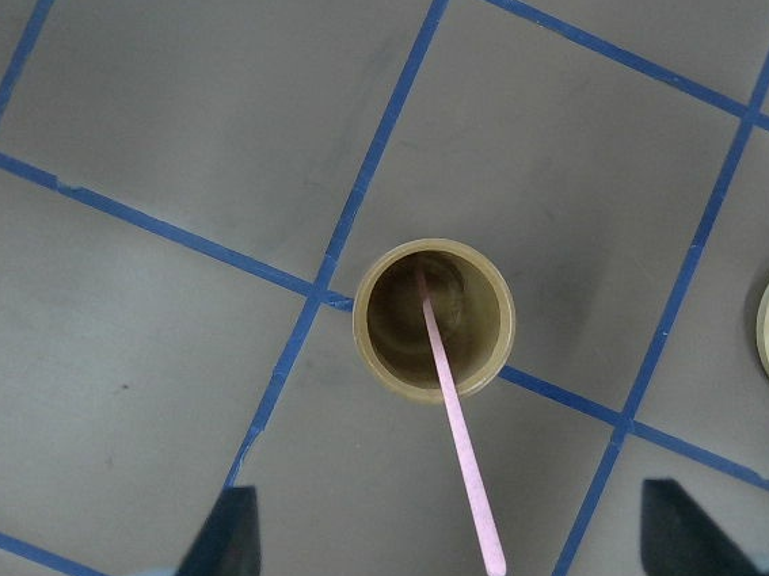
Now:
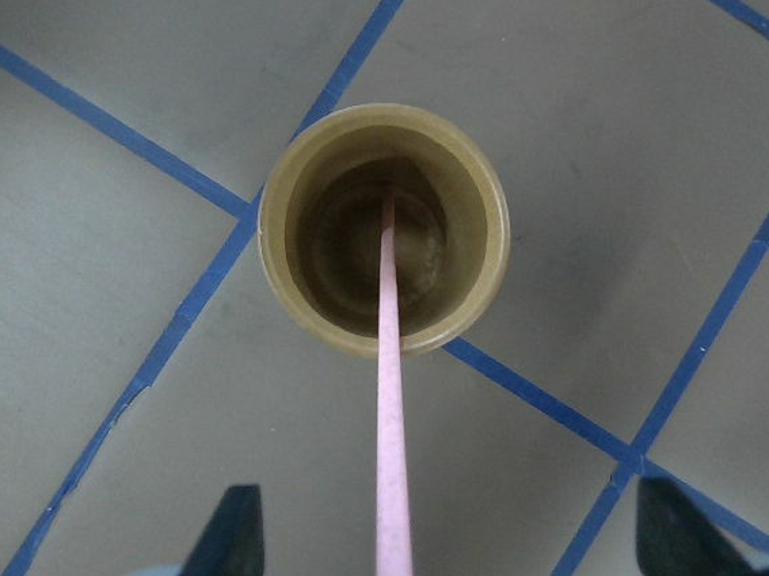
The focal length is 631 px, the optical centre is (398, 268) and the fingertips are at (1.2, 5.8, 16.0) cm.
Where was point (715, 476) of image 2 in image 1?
[687, 424]
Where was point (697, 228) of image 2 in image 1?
[648, 244]
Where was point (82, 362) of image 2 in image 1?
[209, 420]
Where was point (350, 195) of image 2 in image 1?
[389, 270]
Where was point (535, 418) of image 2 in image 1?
[547, 404]
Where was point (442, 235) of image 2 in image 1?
[460, 286]
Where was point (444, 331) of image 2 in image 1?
[482, 379]
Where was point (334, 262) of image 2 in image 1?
[385, 320]
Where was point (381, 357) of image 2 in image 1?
[448, 405]
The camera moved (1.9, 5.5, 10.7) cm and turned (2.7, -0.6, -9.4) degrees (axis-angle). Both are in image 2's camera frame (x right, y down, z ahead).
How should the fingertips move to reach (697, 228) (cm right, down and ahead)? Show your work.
In image 1: (648, 244)
Lens distortion: small
Corrected for the turn = (648, 244) rotated by (-2.7, 0.6, 9.4) degrees = (654, 315)
Disparity in y = 315 - 228 = 87 px
Pixels from centre = 315 - 268 = 47 px
Depth = (focal length × move down - pixels from centre × move ahead) / disparity = (631 × 5.5 - 47 × 10.7) / 87 = (3470.5 - 502.9) / 87 = 2967.6 / 87 = 34.1 cm
Right of the camera = (x - centre x) × depth / focal length = (697 - 398) × 34.1 / 631 = 16.2 cm
Down from the camera = (y - centre y) × depth / focal length = (228 - 268) × 34.1 / 631 = -2.2 cm
Offset = (right, down, depth) - fingertips = (16.2, -2.2, 34.1) - (1.2, 5.8, 16.0) = (15.0, -8.0, 18.1) cm
Between the fingers? no
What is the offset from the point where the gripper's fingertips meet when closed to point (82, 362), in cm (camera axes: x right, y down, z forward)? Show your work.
In image 1: (209, 420)
Lens distortion: small
Corrected for the turn = (209, 420) rotated by (-2.7, 0.6, 9.4) degrees = (189, 418)
Disparity in x = 189 - 82 = 107 px
Pixels from centre = 189 - 398 = -209 px
Depth = (focal length × move right - pixels from centre × move ahead) / disparity = (631 × 1.9 - (-209) × 10.7) / 107 = (1198.9 - (-2236.3)) / 107 = 3435.2 / 107 = 32.1 cm
Right of the camera = (x - centre x) × depth / focal length = (82 - 398) × 32.1 / 631 = -16.1 cm
Down from the camera = (y - centre y) × depth / focal length = (362 - 268) × 32.1 / 631 = 4.8 cm
Offset = (right, down, depth) - fingertips = (-16.1, 4.8, 32.1) - (1.2, 5.8, 16.0) = (-17.3, -1.0, 16.1) cm
Between the fingers? no
